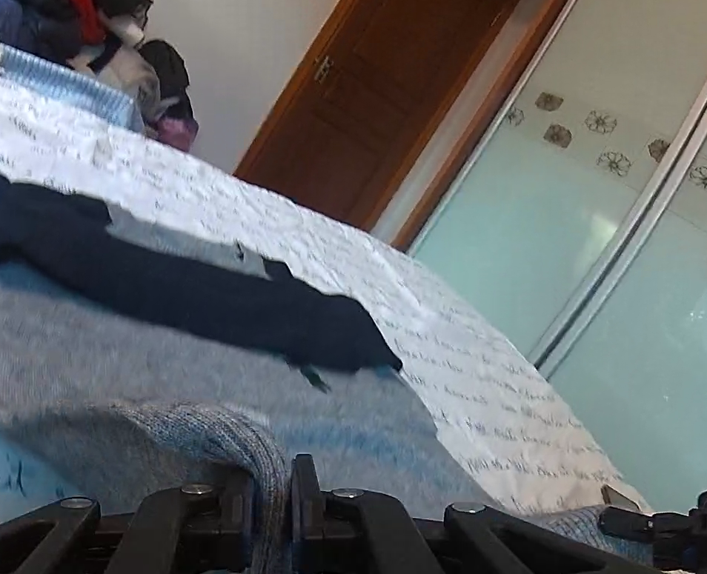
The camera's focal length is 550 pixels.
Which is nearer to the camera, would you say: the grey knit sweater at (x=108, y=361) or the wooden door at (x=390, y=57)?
grey knit sweater

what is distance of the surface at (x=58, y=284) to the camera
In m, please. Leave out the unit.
0.36

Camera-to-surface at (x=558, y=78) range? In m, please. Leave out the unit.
1.77

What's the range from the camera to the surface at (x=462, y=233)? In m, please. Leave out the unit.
1.91

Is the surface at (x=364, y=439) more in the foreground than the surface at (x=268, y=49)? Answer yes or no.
Yes.

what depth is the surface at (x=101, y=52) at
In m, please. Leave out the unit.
1.92

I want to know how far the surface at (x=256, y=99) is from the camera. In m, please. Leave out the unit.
2.71

